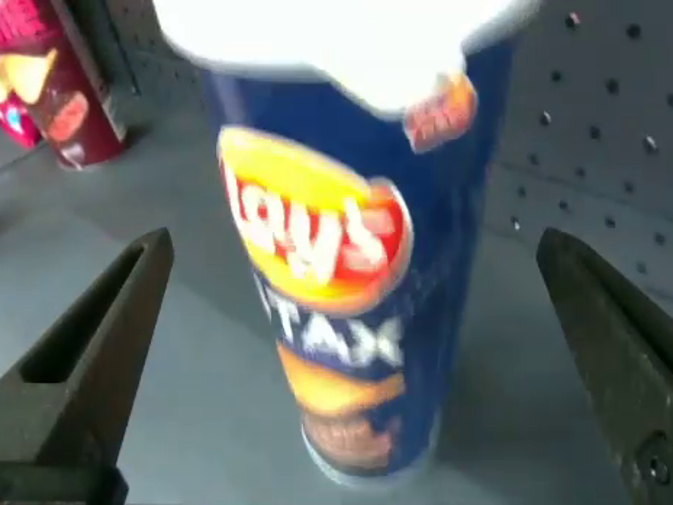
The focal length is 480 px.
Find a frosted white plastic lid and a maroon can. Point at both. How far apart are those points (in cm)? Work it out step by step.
Frosted white plastic lid: at (383, 45), depth ≈ 7.4 cm
Maroon can: at (29, 34), depth ≈ 32.8 cm
Offset in the image plane ≈ 24.5 cm
Depth offset = 32.8 − 7.4 = 25.4 cm
Total distance = √(offset in the image plane² + depth offset²) = √(24.5² + 25.4²) = 35.3 cm
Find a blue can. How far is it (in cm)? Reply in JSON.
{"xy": [354, 186], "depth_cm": 8.9}
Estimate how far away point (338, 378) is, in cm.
14.6
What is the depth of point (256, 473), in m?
0.232
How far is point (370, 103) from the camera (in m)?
0.076
